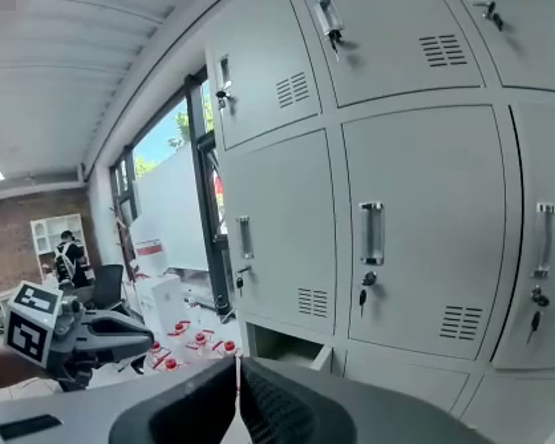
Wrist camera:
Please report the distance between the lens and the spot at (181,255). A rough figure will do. 207 centimeters
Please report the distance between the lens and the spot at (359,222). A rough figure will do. 37 centimeters
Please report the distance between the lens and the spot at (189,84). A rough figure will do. 162 centimeters
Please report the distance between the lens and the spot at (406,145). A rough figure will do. 32 centimeters
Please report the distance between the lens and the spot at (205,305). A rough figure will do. 182 centimeters
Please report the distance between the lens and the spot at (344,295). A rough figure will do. 39 centimeters
